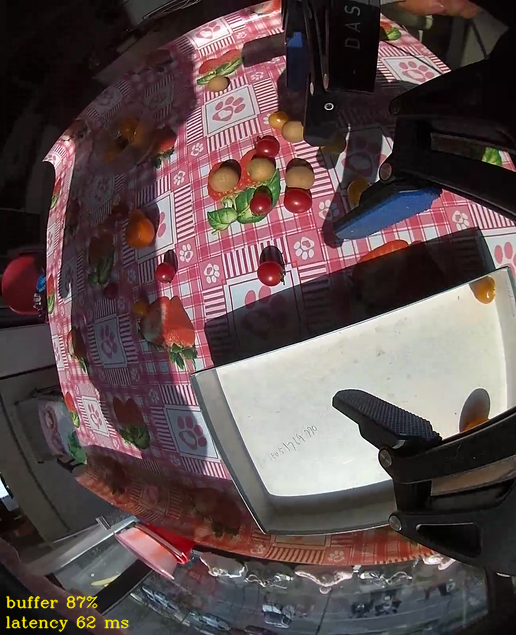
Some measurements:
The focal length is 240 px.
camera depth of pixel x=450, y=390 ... 17 cm
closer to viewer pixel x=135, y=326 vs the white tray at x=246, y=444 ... the white tray at x=246, y=444
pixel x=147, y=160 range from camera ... 26 cm
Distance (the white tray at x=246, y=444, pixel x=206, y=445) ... 6 cm
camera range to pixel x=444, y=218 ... 16 cm
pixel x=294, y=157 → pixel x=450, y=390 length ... 26 cm
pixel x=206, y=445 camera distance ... 25 cm
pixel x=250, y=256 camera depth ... 22 cm
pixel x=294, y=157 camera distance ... 20 cm
